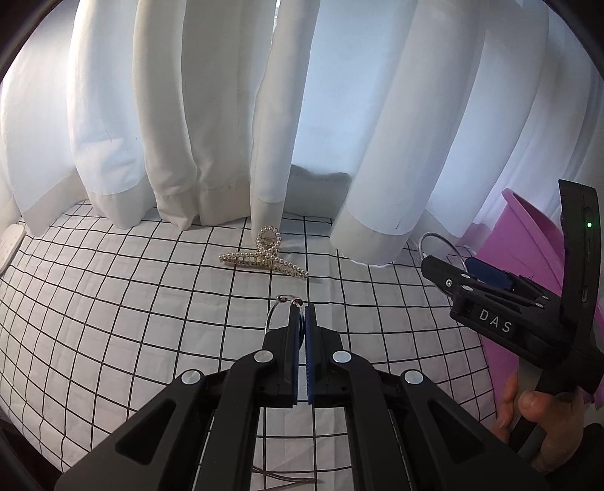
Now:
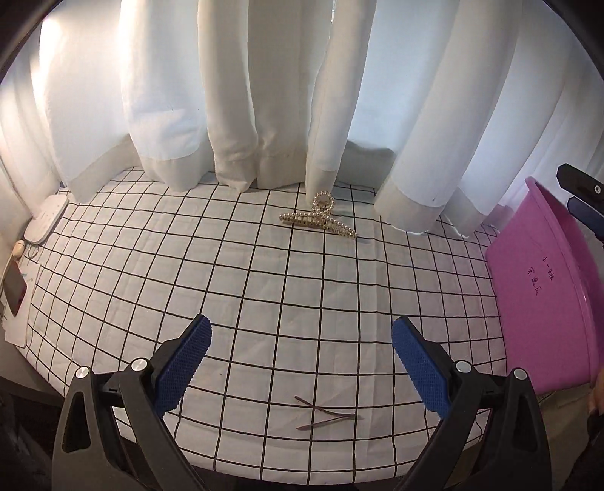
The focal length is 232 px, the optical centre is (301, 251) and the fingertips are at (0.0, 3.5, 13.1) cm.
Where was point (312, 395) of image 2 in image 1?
[261, 460]
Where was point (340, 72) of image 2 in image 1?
[278, 84]
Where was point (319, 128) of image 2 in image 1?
[259, 154]
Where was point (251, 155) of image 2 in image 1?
[189, 189]
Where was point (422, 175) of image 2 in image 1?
[381, 197]
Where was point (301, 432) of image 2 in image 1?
out of view
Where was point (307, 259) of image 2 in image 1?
[250, 306]
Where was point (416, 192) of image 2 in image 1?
[376, 220]
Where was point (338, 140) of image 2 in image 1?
[280, 166]
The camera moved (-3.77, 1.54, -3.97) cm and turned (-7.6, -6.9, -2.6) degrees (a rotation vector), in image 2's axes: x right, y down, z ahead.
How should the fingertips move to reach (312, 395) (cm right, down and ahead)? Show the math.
In image 1: (261, 460)
Lens distortion: too large to triangulate
Depth ~ 21.4 cm
Right of the camera ~ 1.2 cm
Down from the camera ~ 15.5 cm
From the fingertips = (right, down, depth) - fingertips = (1.2, 15.5, 21.4) - (0.0, 3.5, 13.1) = (1.2, 12.0, 8.3) cm
Between the fingers? no
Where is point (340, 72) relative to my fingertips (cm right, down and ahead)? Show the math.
In image 1: (278, 84)
Lens distortion: too large to triangulate
Depth ~ 19.9 cm
Right of the camera ~ 4.4 cm
Down from the camera ~ -19.9 cm
From the fingertips = (right, down, depth) - fingertips = (4.4, -19.9, 19.9) - (0.0, 3.5, 13.1) = (4.4, -23.4, 6.8) cm
Between the fingers? no
